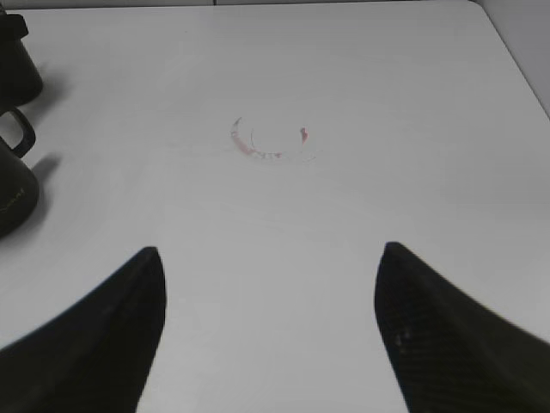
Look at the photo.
Input: Depth reading at the spot at pixel <158, 123>?
Output: roughly 0.469 metres
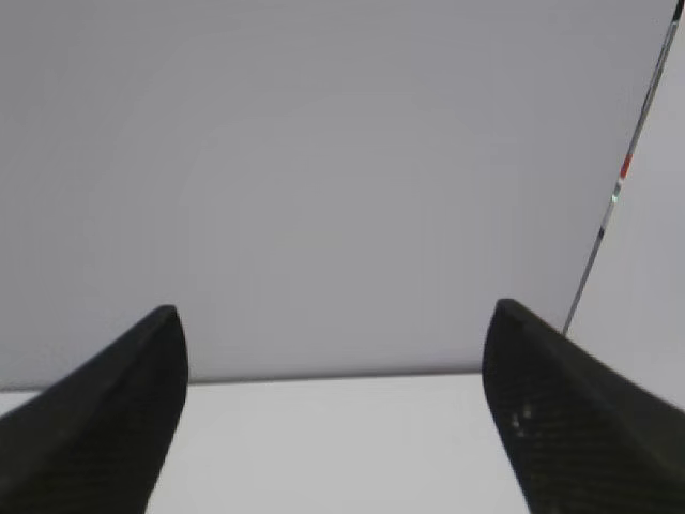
Input: Depth reading at the spot at pixel <603, 115>?
Output: roughly 0.258 metres
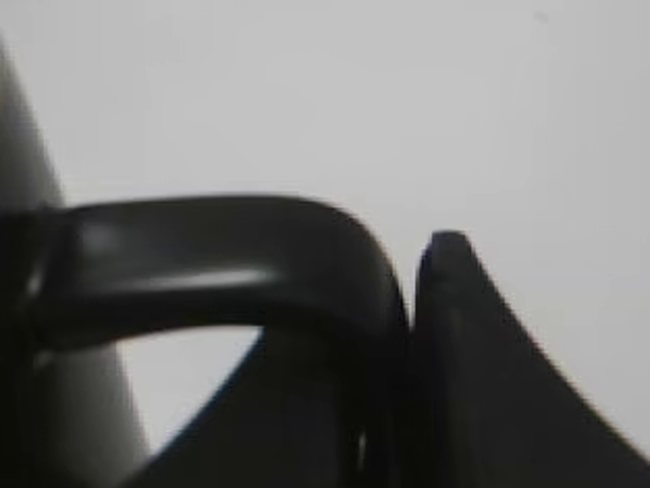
Input: Depth reading at the spot at pixel <640, 331>?
Output: roughly 0.220 metres
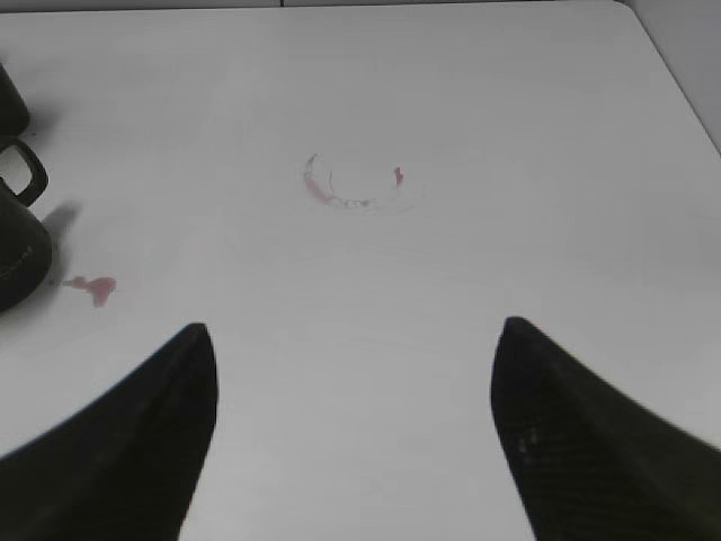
Input: Depth reading at the spot at pixel <118, 188>?
Output: roughly 0.452 metres
